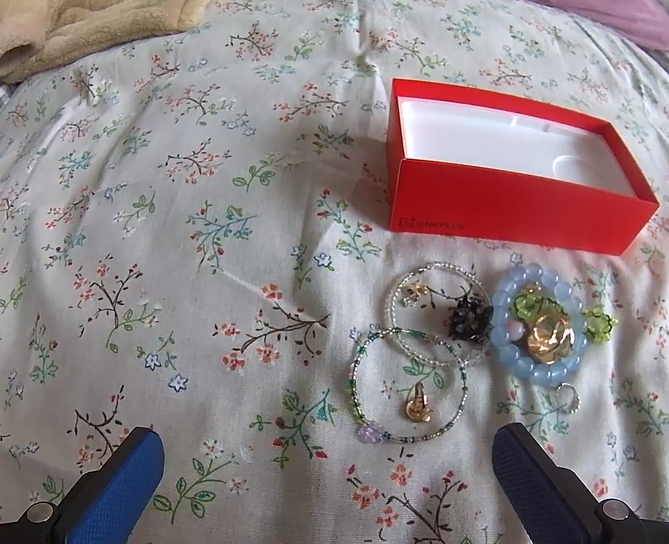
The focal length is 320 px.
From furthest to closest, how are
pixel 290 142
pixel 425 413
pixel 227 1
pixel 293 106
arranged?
1. pixel 227 1
2. pixel 293 106
3. pixel 290 142
4. pixel 425 413

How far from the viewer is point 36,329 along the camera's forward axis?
20.1 cm

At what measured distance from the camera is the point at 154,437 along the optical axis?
3.75 inches

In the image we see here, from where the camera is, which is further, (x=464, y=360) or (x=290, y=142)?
(x=290, y=142)

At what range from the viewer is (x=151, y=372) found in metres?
0.181

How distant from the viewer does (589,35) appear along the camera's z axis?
1.231 feet

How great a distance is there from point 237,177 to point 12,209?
26.2 cm

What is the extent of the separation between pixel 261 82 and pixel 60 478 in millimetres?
347

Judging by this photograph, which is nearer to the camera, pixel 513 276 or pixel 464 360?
pixel 464 360

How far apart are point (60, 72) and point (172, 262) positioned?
0.465 metres

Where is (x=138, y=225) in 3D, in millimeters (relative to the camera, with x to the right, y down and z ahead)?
(-136, -35, 242)

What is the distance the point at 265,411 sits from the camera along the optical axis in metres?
0.173

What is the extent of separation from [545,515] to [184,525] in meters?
0.149

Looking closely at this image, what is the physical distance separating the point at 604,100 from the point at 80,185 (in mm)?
550

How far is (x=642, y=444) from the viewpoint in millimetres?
152

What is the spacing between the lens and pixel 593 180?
0.725ft

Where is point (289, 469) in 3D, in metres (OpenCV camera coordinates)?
(-0.020, 0.089, 0.156)

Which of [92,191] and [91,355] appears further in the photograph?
[92,191]

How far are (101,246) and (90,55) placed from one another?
372mm

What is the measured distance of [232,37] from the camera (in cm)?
36.5

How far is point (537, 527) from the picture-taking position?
0.222 feet

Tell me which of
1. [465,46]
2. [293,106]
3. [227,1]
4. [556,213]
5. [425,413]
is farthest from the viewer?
[227,1]

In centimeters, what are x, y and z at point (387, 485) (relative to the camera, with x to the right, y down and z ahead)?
(2.4, 9.5, 15.1)
